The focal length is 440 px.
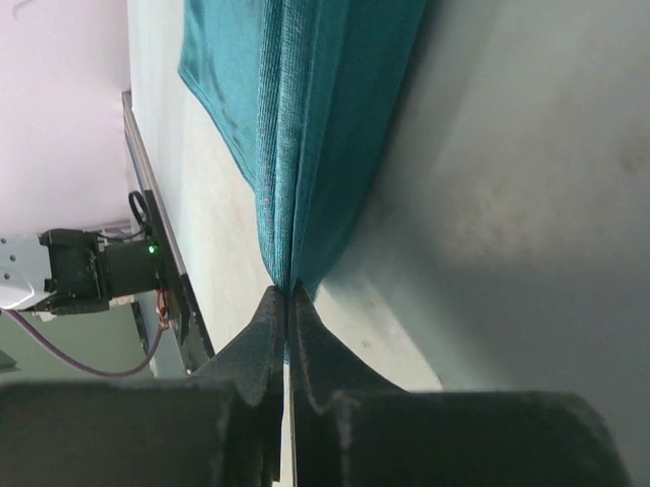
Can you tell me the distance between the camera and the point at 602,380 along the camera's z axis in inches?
3.41

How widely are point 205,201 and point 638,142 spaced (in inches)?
11.27

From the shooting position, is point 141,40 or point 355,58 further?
point 141,40

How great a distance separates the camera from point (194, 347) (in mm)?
440

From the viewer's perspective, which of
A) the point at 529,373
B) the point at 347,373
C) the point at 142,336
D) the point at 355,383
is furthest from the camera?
the point at 142,336

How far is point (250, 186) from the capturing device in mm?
234

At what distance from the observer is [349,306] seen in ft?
0.531

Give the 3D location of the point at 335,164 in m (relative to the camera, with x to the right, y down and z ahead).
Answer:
(0.003, -0.022, 0.123)

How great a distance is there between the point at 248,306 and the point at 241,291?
0.046ft

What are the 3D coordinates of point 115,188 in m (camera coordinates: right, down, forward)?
(-0.386, -0.102, 0.776)

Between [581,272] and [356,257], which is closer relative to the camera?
[581,272]

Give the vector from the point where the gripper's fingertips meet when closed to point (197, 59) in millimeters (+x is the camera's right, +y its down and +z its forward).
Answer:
(-67, -133, 120)

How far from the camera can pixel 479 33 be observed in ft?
0.318

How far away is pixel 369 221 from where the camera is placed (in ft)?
0.466

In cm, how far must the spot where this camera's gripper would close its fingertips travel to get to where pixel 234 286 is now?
15.6

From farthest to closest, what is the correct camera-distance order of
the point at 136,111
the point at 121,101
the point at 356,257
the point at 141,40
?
the point at 121,101, the point at 136,111, the point at 141,40, the point at 356,257

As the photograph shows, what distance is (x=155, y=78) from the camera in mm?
411

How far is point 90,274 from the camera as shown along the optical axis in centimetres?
44.1

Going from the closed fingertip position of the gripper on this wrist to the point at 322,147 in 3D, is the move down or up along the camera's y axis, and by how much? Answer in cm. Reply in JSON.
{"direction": "up", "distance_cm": 4.3}

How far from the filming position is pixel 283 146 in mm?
113

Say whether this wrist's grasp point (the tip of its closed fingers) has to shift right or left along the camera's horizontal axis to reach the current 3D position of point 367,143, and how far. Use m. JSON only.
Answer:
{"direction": "right", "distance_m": 0.024}

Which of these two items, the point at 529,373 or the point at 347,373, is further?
the point at 529,373

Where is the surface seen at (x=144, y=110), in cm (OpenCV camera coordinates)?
(-21.2, -15.6, 49.7)

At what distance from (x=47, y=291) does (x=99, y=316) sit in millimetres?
582

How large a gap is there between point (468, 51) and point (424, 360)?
8.3 cm

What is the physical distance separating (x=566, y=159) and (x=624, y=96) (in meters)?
0.014

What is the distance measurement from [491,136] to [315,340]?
0.059 metres
